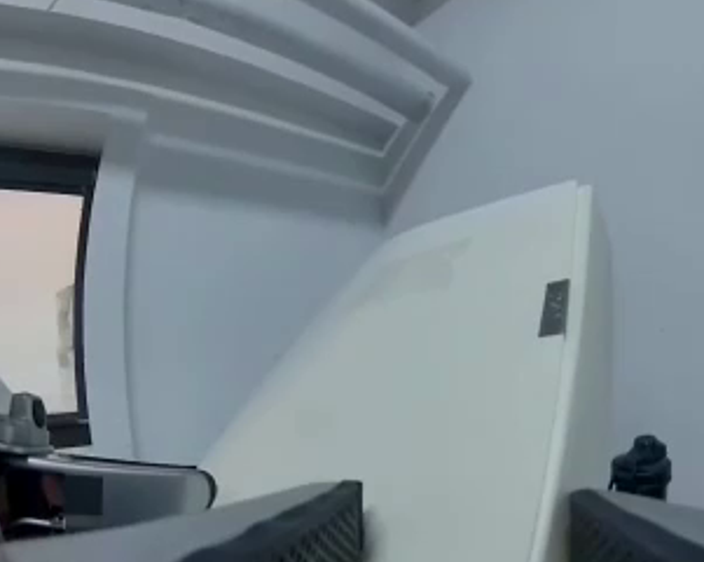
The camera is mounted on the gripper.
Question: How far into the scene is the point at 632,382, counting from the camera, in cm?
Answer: 65.2 cm

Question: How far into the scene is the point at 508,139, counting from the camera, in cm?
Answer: 105.8 cm

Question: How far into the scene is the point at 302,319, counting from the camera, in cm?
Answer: 132.0 cm

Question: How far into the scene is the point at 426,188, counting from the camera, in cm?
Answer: 138.5 cm

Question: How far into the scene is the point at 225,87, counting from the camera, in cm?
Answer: 130.6 cm

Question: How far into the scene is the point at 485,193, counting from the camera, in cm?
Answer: 112.7 cm

